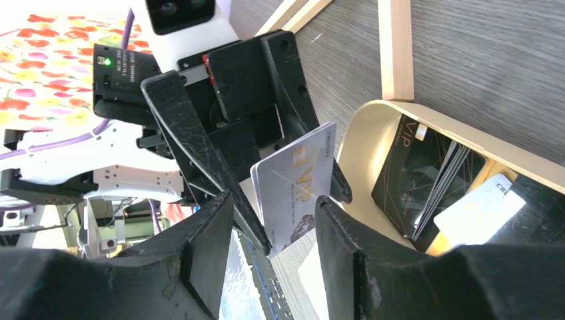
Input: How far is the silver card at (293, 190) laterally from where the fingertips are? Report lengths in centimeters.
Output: Right: 1.1 centimetres
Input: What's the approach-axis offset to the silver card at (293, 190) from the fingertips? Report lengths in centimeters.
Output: ~1.0 centimetres
